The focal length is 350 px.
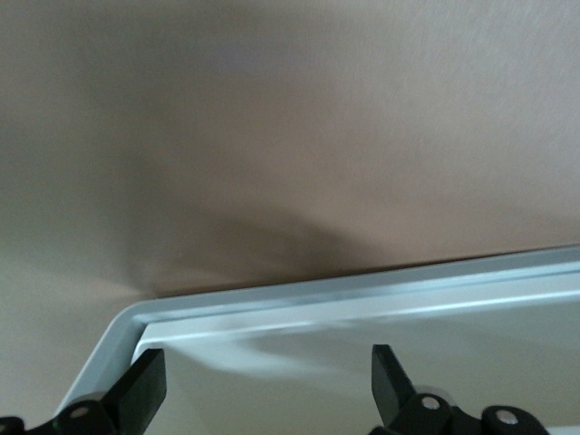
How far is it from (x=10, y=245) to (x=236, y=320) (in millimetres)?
130

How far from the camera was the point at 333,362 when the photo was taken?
0.607 feet

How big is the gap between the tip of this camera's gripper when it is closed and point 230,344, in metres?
0.028

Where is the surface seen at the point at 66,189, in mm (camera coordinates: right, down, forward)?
(-108, -15, 167)

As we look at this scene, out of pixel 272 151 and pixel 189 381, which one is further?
pixel 189 381

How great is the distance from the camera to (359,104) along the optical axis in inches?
5.41

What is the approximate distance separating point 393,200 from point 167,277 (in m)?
0.129

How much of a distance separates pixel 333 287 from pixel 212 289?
0.070 metres

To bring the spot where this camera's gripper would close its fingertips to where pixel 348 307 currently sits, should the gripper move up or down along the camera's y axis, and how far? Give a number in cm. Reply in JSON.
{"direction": "up", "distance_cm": 2.1}

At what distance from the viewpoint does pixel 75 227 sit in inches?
7.06

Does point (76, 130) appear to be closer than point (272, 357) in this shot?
Yes

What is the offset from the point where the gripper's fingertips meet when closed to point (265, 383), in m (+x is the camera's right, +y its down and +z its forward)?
(-0.005, 0.029, 0.032)

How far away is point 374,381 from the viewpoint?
144mm

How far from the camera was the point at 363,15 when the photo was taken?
0.120 m

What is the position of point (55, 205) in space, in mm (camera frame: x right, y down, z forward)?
(-117, -8, 172)

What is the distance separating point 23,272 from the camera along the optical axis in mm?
200

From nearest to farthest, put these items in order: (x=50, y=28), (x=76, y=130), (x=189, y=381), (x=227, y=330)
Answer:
1. (x=50, y=28)
2. (x=76, y=130)
3. (x=227, y=330)
4. (x=189, y=381)

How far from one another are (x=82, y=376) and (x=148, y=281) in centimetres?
5.5

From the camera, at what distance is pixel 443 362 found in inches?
7.15

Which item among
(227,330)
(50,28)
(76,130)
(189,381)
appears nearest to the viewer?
(50,28)

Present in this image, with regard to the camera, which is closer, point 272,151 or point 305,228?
point 272,151

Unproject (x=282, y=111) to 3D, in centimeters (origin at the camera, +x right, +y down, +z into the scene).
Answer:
(-0.4, -4.4, 14.1)

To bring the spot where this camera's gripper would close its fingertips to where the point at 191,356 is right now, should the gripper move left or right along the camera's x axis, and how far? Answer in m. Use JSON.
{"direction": "left", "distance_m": 0.044}

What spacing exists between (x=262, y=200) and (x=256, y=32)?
0.070 metres

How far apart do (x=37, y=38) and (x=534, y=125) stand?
19.4 centimetres

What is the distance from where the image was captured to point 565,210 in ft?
0.521

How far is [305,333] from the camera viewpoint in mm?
174
